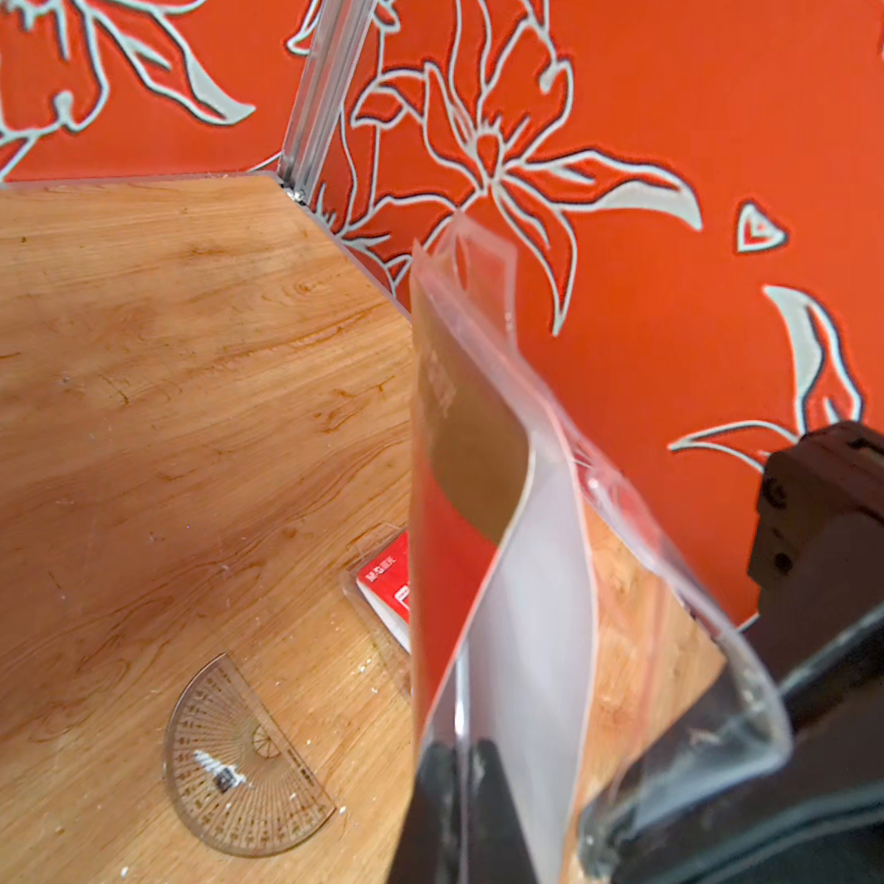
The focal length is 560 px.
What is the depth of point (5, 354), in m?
0.347
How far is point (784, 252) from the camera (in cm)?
46.0
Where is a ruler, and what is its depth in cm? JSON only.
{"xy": [249, 798], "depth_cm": 27.5}
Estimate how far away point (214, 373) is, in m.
0.420
